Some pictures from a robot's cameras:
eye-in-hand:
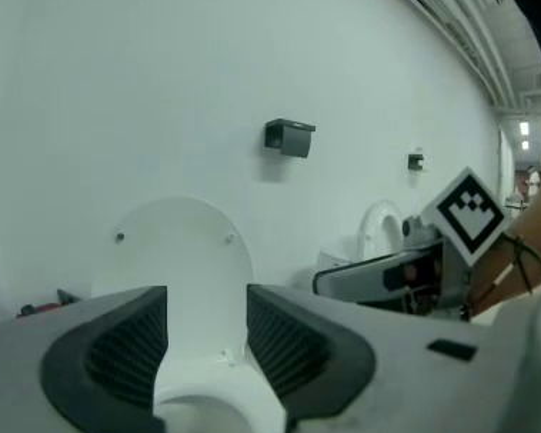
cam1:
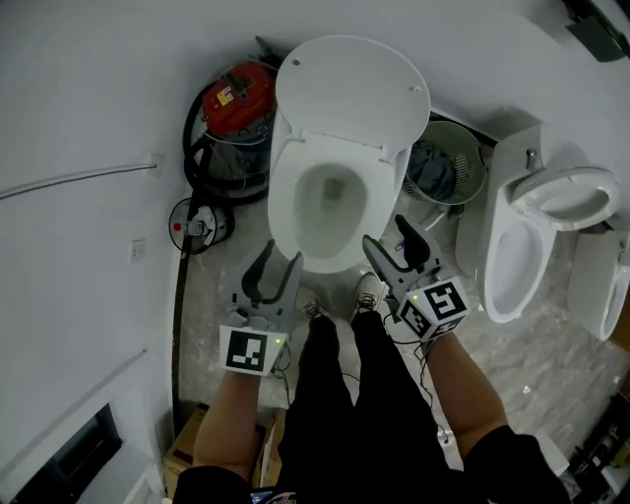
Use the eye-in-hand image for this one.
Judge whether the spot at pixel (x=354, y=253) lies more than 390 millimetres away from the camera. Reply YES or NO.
YES

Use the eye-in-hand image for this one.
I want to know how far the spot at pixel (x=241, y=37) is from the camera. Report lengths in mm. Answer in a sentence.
The estimated depth of the spot at pixel (x=241, y=37) from the camera is 687 millimetres.

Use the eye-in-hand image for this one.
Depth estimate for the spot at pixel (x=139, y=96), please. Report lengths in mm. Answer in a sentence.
The camera's distance to the spot at pixel (x=139, y=96) comes out to 567 millimetres.

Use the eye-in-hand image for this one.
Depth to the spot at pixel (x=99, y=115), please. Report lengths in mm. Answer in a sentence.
The camera's distance to the spot at pixel (x=99, y=115) comes out to 515 millimetres.

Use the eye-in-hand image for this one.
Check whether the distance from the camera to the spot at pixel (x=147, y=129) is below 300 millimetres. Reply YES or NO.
NO

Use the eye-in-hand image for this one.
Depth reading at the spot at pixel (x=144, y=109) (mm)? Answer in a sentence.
From where the picture was taken, the spot at pixel (x=144, y=109) is about 590 millimetres away.

